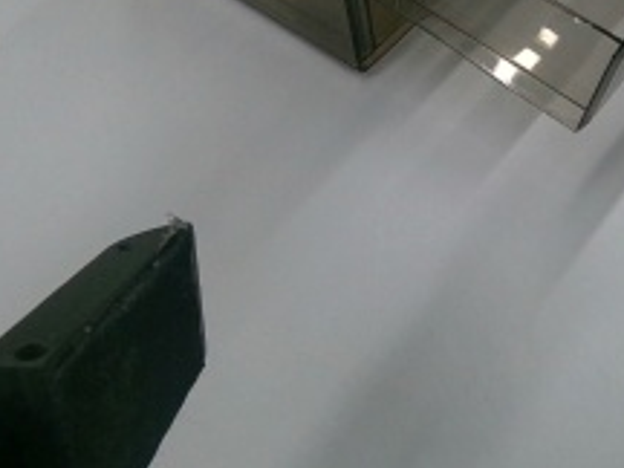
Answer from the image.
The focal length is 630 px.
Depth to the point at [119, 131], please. approximately 8.6 inches
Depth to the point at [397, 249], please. approximately 7.1 inches
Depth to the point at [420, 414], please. approximately 6.2 inches
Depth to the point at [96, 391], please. approximately 2.9 inches
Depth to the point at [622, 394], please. approximately 5.9 inches
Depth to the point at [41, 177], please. approximately 8.5 inches
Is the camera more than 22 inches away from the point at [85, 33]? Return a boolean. false
